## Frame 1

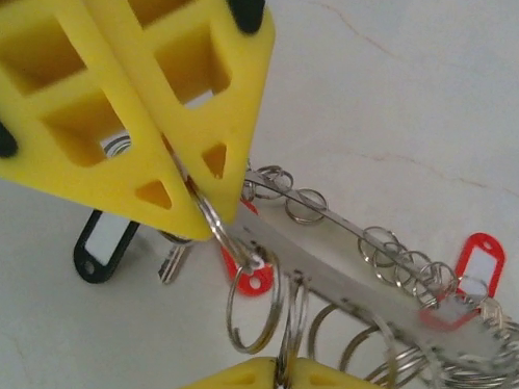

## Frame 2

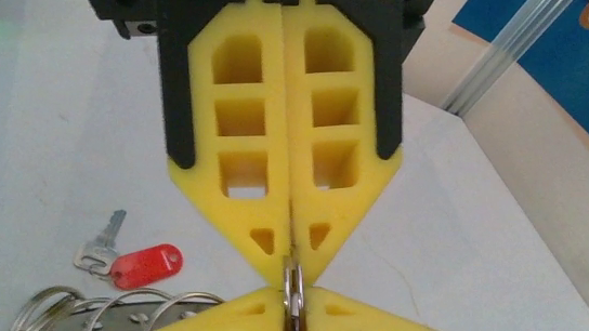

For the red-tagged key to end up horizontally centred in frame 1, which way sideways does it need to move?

left

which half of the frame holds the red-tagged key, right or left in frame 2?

left

